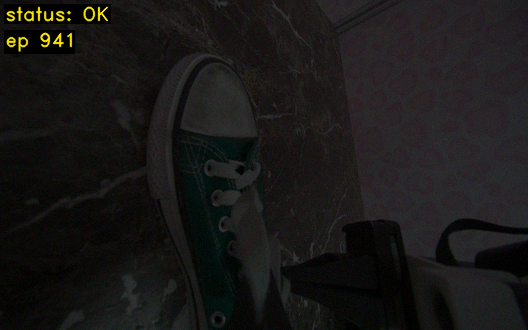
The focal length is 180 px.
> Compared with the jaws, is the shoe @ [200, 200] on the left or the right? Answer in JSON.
{"estimate": "left"}
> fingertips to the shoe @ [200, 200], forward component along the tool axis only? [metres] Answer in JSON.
{"estimate_m": 0.026}
